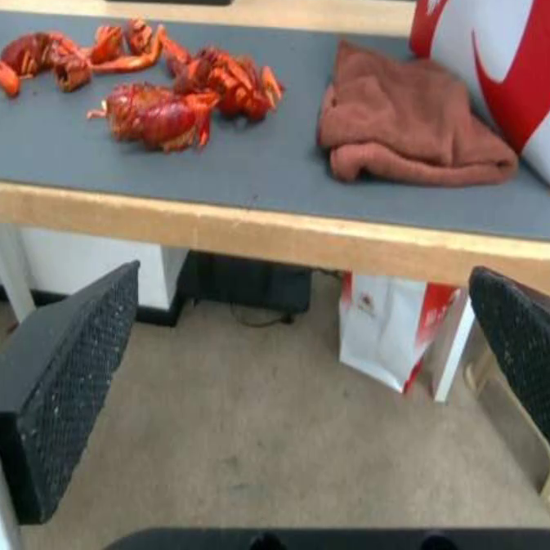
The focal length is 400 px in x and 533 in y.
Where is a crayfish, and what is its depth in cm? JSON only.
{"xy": [160, 118], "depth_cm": 29.4}
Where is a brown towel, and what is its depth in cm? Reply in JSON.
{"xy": [397, 122], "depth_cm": 29.8}
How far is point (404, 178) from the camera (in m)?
0.282
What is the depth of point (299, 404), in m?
1.137
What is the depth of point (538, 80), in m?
0.290
